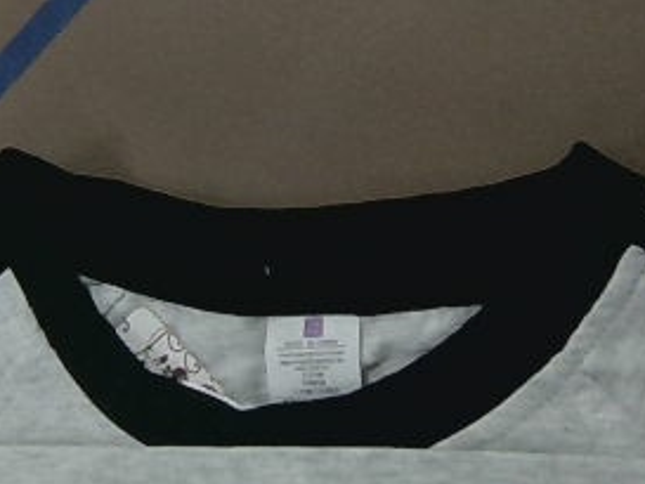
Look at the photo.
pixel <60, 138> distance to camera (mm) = 314
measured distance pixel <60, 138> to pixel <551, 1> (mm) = 143
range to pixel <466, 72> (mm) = 276
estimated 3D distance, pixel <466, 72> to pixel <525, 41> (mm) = 16
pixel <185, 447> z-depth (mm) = 287
